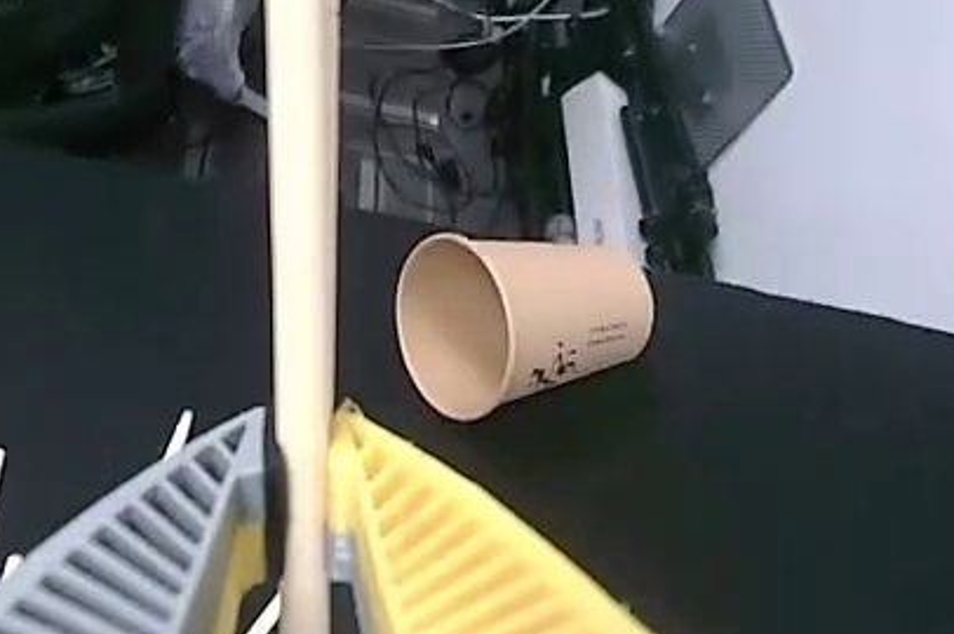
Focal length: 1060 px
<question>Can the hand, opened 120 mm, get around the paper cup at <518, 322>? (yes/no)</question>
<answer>yes</answer>
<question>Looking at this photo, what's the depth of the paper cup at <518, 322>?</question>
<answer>388 mm</answer>
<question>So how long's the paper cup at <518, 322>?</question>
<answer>105 mm</answer>
